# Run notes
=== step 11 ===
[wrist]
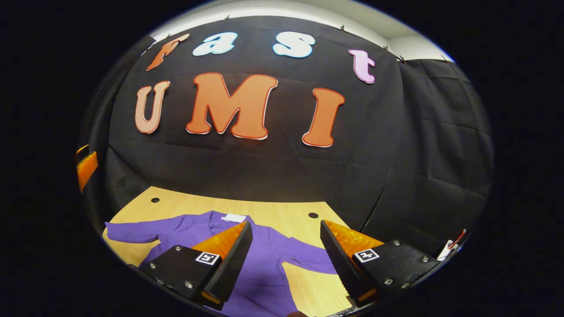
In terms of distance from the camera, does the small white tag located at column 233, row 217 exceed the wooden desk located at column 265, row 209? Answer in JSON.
{"value": false}
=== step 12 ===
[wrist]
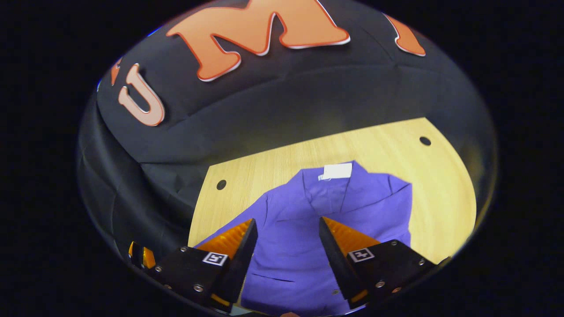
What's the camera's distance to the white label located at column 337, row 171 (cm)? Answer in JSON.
{"value_cm": 39.6}
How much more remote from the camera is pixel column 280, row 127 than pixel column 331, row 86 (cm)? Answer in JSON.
{"value_cm": 14.8}
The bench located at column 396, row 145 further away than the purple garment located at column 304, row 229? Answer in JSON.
{"value": true}
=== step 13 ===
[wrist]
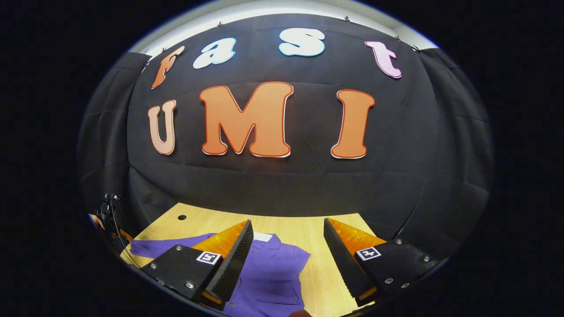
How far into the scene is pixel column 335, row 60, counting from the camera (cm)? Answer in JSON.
{"value_cm": 35.8}
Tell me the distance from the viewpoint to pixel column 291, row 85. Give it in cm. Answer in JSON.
{"value_cm": 40.7}
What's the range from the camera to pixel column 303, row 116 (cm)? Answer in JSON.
{"value_cm": 45.1}
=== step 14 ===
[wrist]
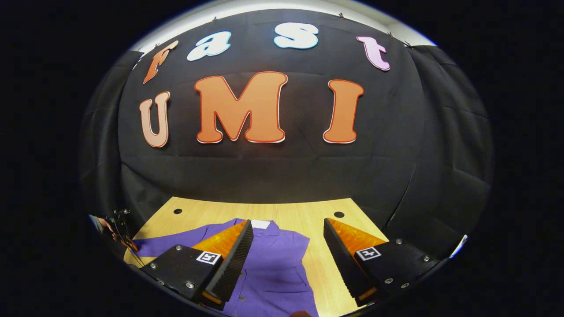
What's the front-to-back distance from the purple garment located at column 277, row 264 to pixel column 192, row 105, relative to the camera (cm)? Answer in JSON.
{"value_cm": 10.8}
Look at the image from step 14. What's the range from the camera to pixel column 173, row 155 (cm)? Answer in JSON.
{"value_cm": 51.8}
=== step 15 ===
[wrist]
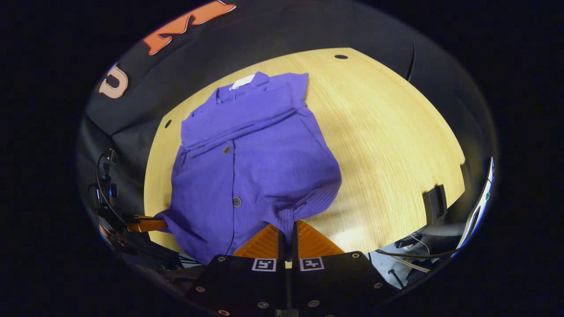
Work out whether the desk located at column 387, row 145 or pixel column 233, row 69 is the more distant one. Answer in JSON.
{"value": "pixel column 233, row 69"}
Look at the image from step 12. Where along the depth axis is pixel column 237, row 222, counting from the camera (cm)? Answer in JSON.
{"value_cm": 38.9}
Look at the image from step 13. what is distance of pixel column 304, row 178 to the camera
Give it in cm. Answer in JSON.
{"value_cm": 55.6}
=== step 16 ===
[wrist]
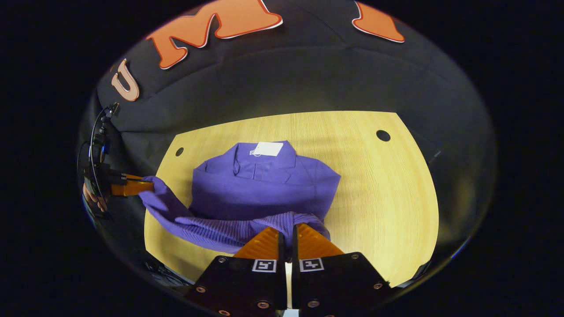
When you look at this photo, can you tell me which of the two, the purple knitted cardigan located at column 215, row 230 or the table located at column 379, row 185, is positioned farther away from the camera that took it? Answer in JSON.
{"value": "table"}
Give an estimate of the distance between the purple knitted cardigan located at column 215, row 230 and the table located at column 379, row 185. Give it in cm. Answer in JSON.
{"value_cm": 37.3}
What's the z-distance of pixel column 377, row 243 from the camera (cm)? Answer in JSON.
{"value_cm": 22.1}
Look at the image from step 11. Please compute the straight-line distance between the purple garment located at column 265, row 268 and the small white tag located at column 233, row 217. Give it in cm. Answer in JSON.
{"value_cm": 30.1}
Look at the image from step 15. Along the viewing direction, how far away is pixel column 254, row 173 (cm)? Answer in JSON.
{"value_cm": 24.4}
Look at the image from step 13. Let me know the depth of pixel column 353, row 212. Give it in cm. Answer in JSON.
{"value_cm": 64.3}
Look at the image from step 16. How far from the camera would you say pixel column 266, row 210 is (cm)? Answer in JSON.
{"value_cm": 31.4}
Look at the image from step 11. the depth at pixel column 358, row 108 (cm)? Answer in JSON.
{"value_cm": 57.2}
